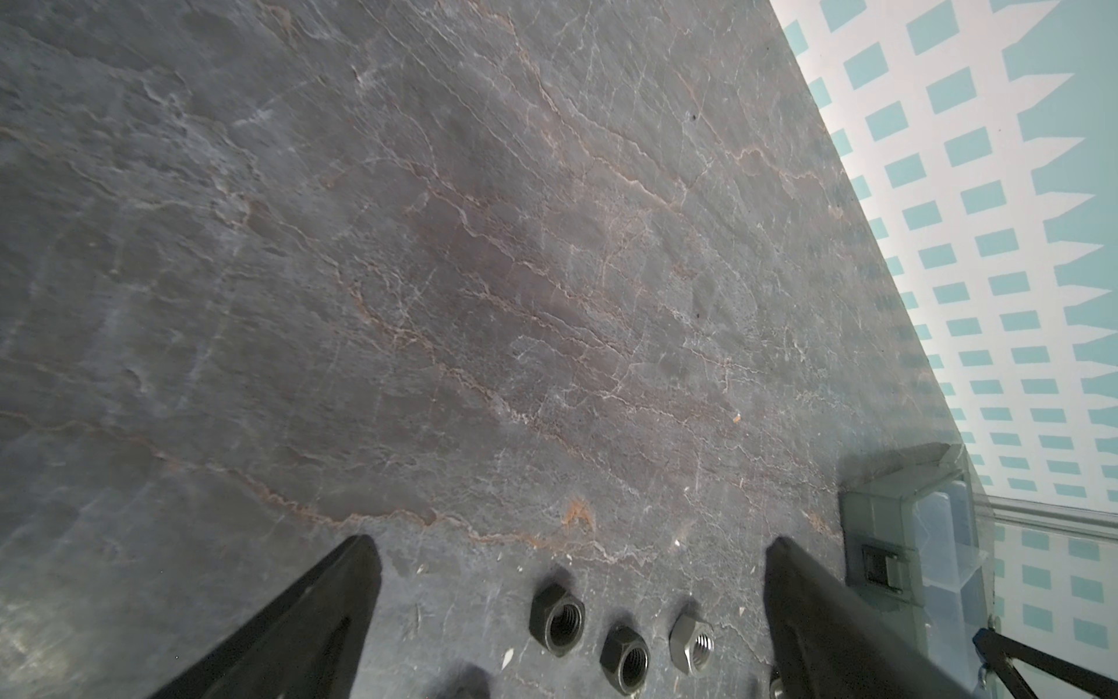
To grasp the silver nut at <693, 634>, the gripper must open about 1.0 in.
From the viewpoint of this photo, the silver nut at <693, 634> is 8.1 in away.
